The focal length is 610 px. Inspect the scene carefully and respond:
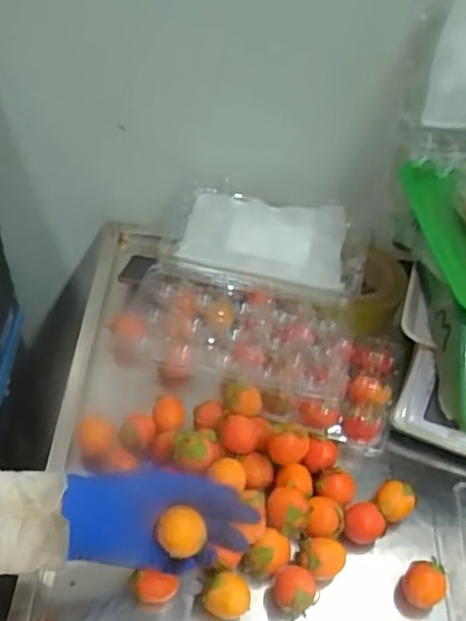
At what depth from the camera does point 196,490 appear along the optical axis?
0.46m

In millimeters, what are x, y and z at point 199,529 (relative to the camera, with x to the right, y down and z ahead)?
(-26, 170, 453)

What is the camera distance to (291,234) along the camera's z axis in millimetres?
788

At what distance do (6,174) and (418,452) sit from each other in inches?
26.65

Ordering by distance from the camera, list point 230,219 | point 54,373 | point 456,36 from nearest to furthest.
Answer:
point 456,36 < point 230,219 < point 54,373

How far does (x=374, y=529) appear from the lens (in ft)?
1.88

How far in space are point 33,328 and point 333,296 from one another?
594 mm

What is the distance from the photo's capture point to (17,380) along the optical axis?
110.7 cm

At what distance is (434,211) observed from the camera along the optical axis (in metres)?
0.66

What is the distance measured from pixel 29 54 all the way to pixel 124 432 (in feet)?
1.44

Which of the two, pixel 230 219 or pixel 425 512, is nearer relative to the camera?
pixel 425 512

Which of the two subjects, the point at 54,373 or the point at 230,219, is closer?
the point at 230,219

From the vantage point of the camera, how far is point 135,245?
0.86 meters

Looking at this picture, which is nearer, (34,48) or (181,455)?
(181,455)

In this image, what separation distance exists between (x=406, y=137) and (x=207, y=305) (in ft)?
0.88

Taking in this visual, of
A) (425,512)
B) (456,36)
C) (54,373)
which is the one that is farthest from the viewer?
(54,373)

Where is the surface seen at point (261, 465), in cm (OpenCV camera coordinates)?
(2.9, 15.7, 60.4)

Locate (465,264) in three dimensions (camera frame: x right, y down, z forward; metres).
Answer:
(0.221, -0.039, 0.623)

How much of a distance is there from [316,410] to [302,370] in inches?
1.82

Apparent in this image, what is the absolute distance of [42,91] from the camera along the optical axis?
0.78 metres

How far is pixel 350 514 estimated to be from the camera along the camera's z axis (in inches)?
22.52

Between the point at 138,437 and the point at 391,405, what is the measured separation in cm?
28.7

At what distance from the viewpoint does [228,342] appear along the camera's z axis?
67.1 cm
